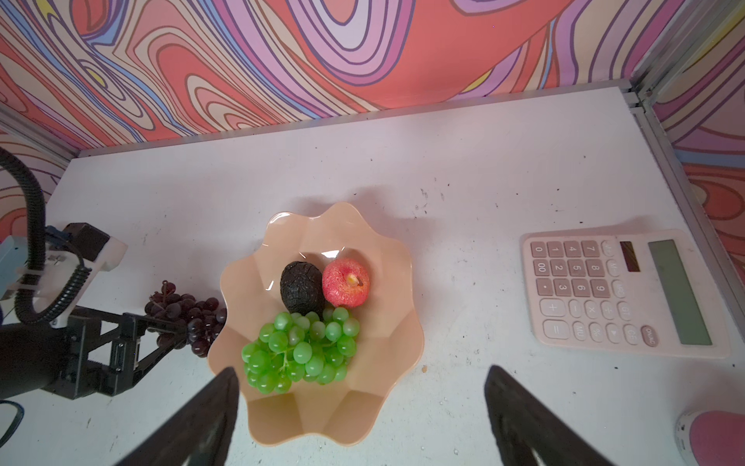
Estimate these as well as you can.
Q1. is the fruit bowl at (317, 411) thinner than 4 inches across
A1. No.

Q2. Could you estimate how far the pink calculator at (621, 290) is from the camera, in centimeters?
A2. ~29.4 centimeters.

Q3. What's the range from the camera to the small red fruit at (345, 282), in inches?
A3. ~12.6 inches.

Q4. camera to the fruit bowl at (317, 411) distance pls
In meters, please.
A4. ~0.288 meters.

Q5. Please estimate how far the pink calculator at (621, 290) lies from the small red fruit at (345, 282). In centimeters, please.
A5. ~31.3 centimeters.

